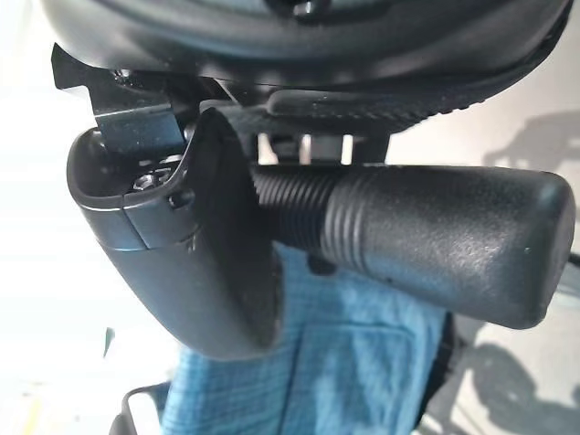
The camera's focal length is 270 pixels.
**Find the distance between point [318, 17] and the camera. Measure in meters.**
Maybe 0.044 meters.

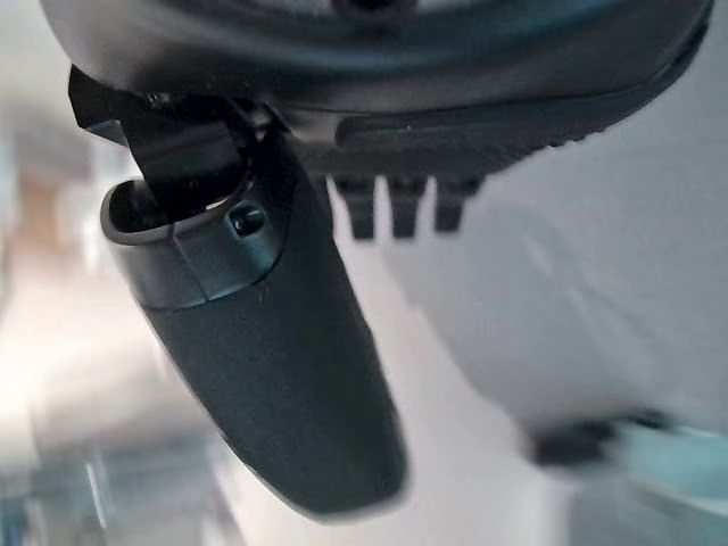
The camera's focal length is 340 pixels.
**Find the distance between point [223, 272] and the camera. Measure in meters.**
Maybe 0.061 meters.

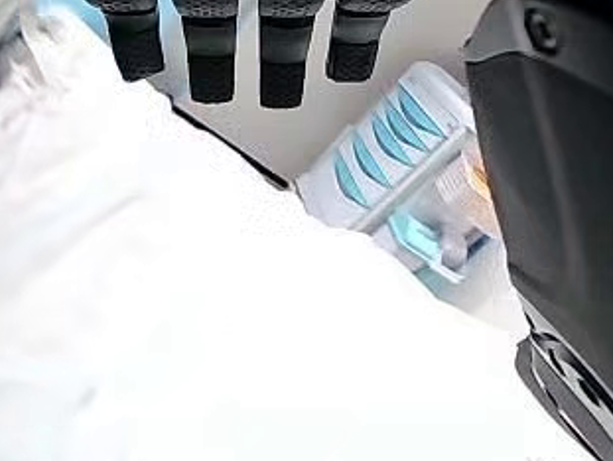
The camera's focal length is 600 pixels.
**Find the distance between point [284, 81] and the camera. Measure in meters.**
Maybe 0.174 meters.

